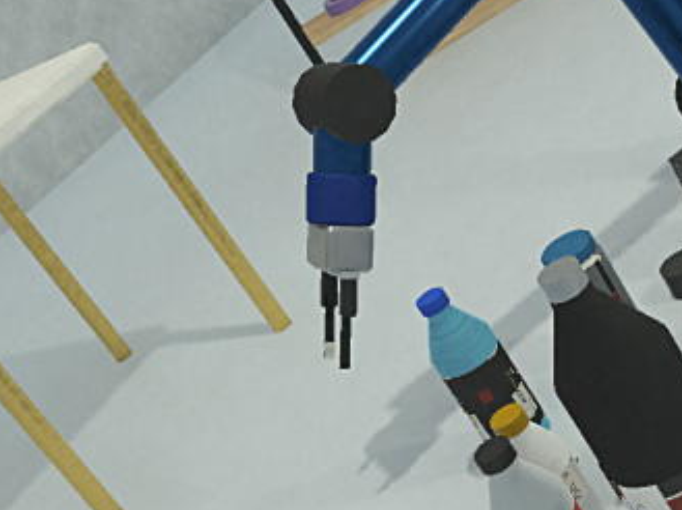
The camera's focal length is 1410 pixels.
Let me know the depth of the spot at pixel (x=224, y=438). A rough figure will do.
Answer: About 6 ft.
How far back from the lens is the spot at pixel (x=63, y=465)? A rough figure will do.
Answer: About 6 ft.
Give the depth of the spot at pixel (x=479, y=423) relative to the camera. A rough figure will do.
Answer: About 4 ft.
